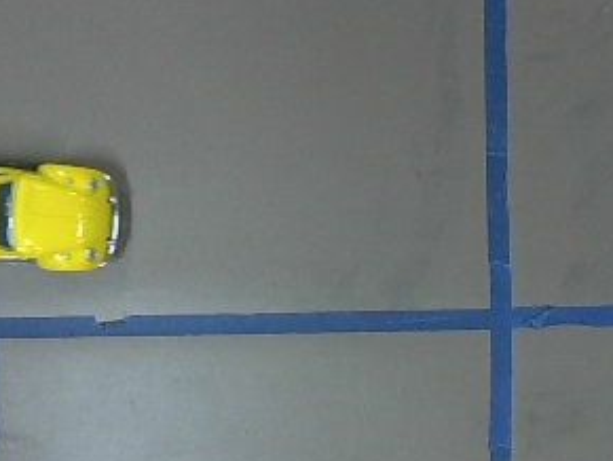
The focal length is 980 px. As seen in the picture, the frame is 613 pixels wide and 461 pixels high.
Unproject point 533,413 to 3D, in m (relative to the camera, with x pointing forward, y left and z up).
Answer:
(0.450, -0.107, -0.087)

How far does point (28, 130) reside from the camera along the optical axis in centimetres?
47.8

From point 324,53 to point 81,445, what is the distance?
219 mm

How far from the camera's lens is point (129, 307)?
47.6cm

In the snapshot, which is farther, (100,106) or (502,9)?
(100,106)

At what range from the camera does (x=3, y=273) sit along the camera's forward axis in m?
0.48

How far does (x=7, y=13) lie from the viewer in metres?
0.48

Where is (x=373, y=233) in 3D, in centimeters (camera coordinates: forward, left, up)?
(45.6, -3.1, -0.1)

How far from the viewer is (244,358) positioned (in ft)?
1.54

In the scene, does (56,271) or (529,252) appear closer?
(529,252)

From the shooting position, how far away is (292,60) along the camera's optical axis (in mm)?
457

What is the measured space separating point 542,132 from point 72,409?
0.26 m

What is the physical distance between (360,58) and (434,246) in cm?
9.2

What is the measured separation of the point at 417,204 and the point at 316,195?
0.05m

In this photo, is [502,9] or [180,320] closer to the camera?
[502,9]

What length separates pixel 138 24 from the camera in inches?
18.39

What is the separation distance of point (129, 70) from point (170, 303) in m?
0.11

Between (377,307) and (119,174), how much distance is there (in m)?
0.14

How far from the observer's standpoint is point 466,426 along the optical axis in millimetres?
455

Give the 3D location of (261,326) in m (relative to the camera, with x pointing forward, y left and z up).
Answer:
(0.467, 0.021, -0.046)

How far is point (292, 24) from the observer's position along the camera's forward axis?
45.6cm
